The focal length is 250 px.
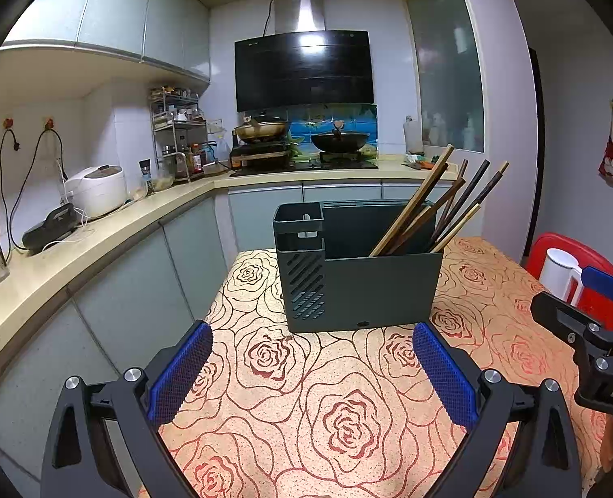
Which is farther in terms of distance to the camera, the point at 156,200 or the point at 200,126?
the point at 200,126

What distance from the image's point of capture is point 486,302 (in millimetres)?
339

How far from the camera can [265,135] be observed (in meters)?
1.203

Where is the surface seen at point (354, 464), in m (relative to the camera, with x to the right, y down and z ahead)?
(0.042, 0.193, 0.158)

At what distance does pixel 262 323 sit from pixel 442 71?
143.1cm

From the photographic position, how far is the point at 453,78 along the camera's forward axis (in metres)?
0.841

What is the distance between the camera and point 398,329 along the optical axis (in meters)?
0.321

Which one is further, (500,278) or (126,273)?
(126,273)

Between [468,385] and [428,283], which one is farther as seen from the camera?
[428,283]

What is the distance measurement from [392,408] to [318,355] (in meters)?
0.115

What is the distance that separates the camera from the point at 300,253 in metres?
0.282

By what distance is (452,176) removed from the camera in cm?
101.7

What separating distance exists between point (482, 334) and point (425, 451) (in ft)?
0.659

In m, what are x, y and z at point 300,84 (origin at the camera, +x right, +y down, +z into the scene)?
(-0.038, -0.989, 1.269)

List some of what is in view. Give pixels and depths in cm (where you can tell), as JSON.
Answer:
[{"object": "kitchen counter", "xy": [88, 245]}, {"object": "rice cooker", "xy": [97, 190]}, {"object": "dark grey utensil holder", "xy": [364, 281], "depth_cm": 29.6}, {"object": "rose-patterned table", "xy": [336, 395], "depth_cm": 23.7}]

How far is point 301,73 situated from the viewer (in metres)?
1.236

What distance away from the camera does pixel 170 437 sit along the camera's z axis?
0.587 ft

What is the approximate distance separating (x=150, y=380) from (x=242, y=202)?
3.796 feet
